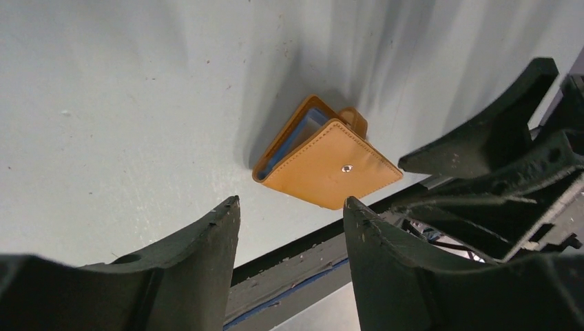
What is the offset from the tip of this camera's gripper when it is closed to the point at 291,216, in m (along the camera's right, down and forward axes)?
(-0.001, 0.029, 0.131)

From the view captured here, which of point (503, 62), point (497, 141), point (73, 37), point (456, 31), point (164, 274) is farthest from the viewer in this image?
point (503, 62)

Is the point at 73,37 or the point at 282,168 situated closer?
the point at 73,37

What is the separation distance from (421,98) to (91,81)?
27.6cm

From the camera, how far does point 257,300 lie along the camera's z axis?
31.8 cm

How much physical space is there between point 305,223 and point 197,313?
8.55 inches

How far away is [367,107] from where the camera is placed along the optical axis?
0.26 m

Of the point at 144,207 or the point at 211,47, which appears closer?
the point at 211,47

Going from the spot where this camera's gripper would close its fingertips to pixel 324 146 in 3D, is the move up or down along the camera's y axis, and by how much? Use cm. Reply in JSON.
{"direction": "up", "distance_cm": 3.2}

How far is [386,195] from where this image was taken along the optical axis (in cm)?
36.4

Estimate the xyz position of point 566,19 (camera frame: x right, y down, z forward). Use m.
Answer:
(0.357, -0.191, 0.386)

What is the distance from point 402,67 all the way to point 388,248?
8.52 inches

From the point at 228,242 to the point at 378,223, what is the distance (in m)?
0.06

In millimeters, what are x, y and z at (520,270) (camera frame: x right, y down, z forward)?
(29, 14, 38)

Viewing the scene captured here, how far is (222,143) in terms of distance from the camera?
197 millimetres

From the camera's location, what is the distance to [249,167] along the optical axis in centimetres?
22.1

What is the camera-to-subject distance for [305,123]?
0.699 feet

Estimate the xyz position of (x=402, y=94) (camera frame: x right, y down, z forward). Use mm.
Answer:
(102, -67, 277)

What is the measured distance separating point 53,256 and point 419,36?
30.7 centimetres

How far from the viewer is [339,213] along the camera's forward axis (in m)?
0.32

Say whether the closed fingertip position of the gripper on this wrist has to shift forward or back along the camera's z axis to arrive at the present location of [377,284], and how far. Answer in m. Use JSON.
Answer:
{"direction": "back", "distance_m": 0.060}

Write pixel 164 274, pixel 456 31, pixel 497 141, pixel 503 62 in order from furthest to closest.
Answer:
1. pixel 503 62
2. pixel 456 31
3. pixel 497 141
4. pixel 164 274

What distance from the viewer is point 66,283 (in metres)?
0.04

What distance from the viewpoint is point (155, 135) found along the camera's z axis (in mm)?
170

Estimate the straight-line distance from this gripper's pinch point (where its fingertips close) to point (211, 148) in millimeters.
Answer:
76

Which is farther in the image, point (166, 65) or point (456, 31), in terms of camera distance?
point (456, 31)

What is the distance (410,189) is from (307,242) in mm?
164
